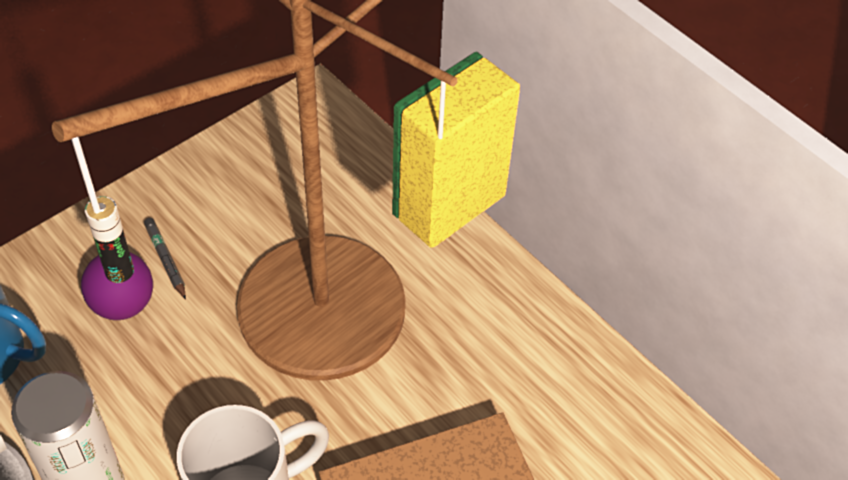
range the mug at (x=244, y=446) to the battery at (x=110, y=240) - 23 cm
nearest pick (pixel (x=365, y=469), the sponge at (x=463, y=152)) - the sponge at (x=463, y=152)
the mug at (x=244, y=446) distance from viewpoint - 90 cm
